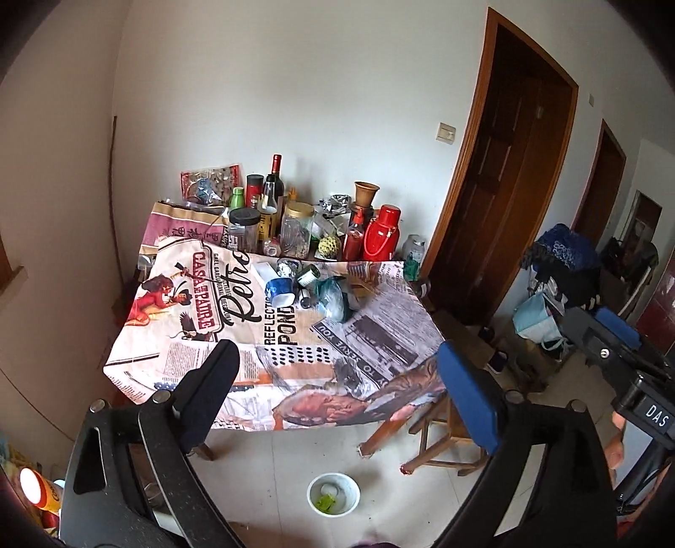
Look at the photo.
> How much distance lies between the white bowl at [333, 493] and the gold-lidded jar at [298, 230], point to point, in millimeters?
Approx. 999 millimeters.
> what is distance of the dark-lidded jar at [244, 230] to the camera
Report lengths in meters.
Approx. 0.656 meters.
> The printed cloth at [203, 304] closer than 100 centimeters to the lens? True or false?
True.
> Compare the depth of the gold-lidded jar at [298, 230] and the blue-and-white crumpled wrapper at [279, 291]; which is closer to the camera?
The blue-and-white crumpled wrapper.
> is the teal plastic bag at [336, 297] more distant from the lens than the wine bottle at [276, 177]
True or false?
False.
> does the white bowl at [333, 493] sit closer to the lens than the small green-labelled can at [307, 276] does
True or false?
False.
